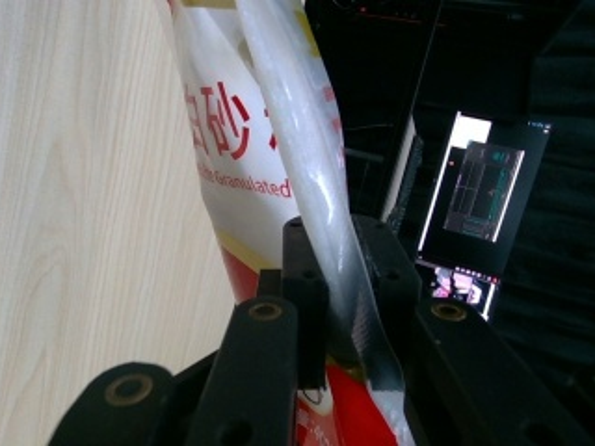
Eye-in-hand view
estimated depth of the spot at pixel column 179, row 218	425 millimeters.
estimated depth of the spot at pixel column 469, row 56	1523 millimeters.
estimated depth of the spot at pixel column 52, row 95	256 millimeters.
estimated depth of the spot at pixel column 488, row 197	1519 millimeters.
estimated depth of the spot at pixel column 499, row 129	1455 millimeters.
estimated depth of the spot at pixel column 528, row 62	1485 millimeters.
